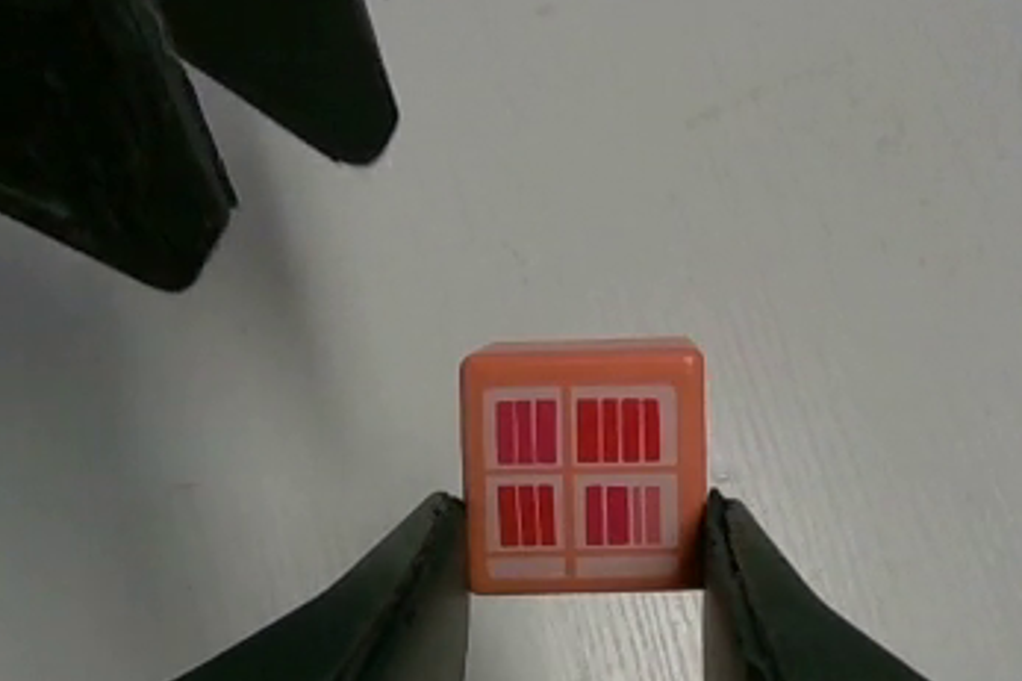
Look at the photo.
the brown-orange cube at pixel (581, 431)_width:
2.9 cm
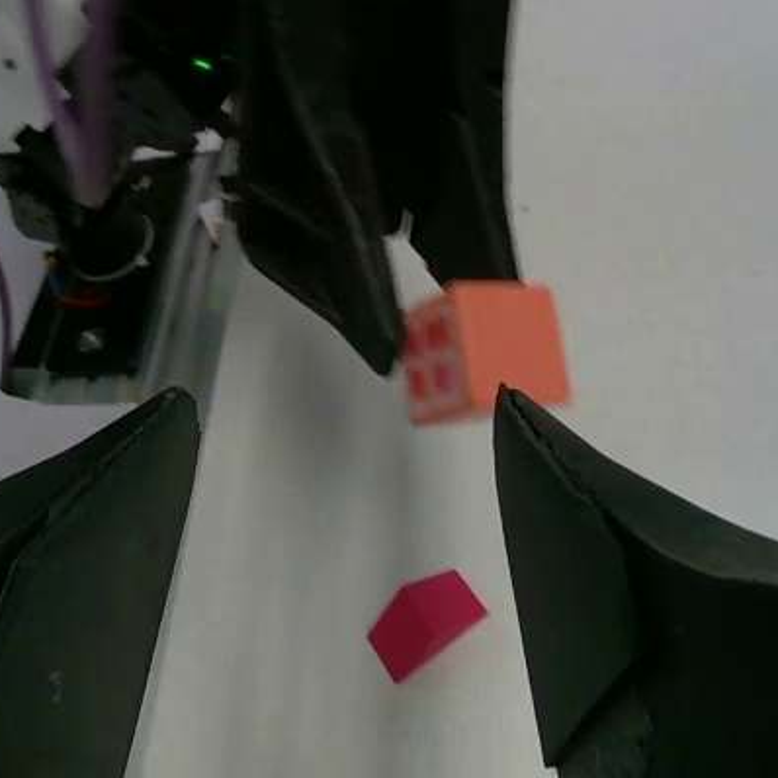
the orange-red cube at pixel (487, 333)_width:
3.9 cm
